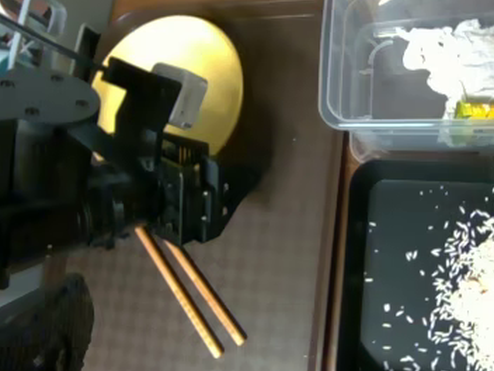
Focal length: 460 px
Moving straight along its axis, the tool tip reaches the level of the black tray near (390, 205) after 10.5 inches.
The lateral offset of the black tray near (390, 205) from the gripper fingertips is 2.7 inches right.
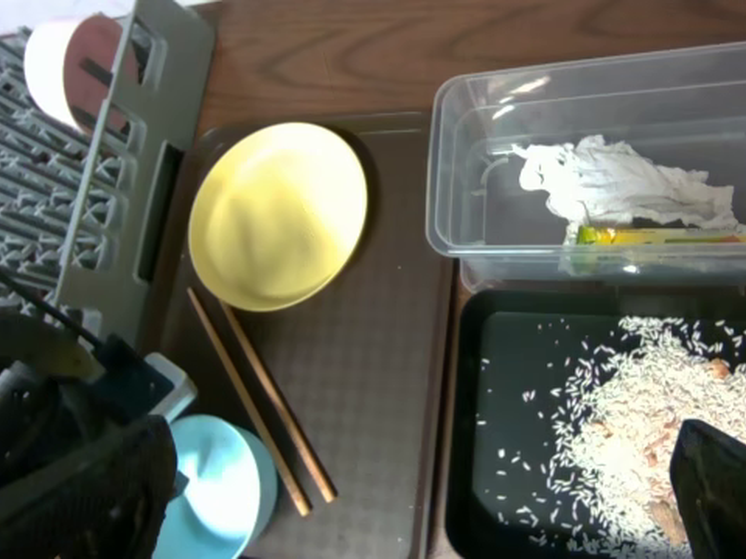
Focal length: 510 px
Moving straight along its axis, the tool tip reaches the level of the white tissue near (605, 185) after 12.0 inches.
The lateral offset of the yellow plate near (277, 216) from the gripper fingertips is 5.4 inches left.
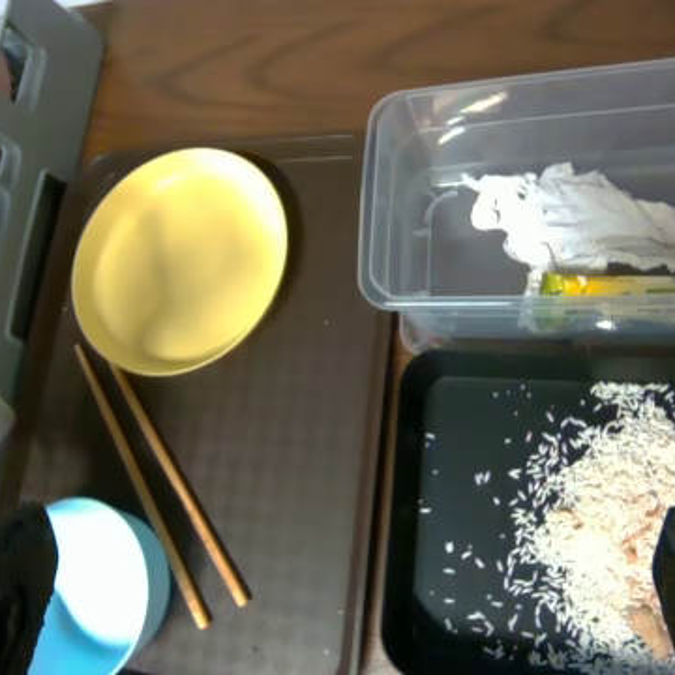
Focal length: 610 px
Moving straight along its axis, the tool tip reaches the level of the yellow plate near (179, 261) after 15.4 inches.
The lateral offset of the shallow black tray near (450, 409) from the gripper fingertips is 2.6 inches right.
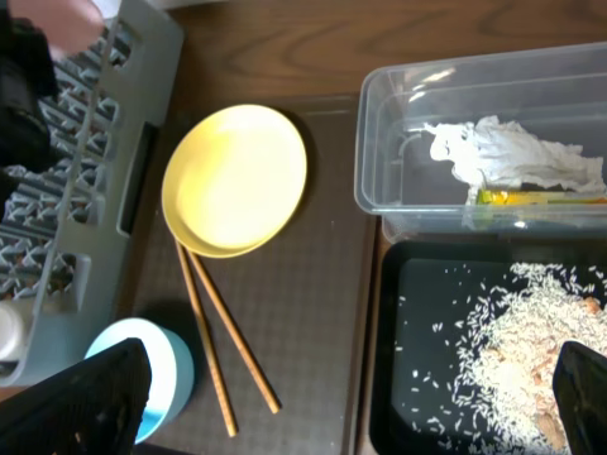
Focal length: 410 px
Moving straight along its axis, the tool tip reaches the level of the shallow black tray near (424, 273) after 10.6 inches.
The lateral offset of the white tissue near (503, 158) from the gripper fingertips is 5.7 inches right.
